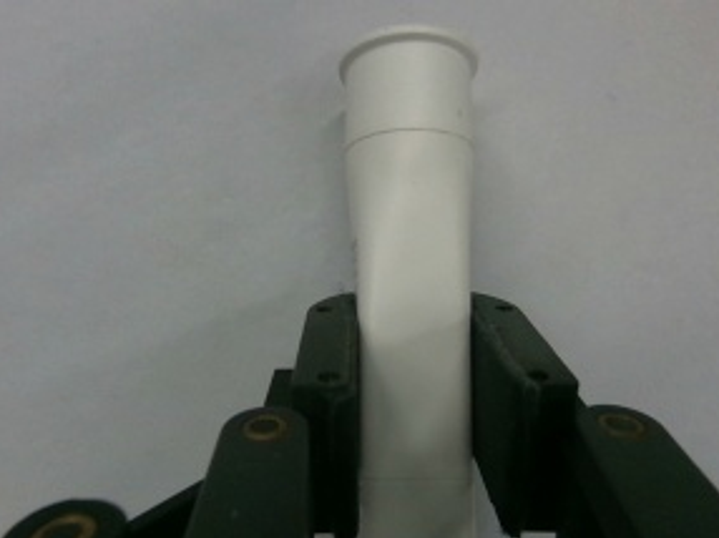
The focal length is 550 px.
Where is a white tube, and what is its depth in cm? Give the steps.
Location: (413, 252)
Edges: (358, 289), (468, 289)
Span in the image = 468 − 358 = 110 px
Physical span ≈ 1.7 cm
Depth = focal length × physical span ÷ span in the image = 550 × 1.7 ÷ 110 = 8.5 cm
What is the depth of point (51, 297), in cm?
10.8
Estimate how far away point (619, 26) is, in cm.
12.2
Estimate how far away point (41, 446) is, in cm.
10.4
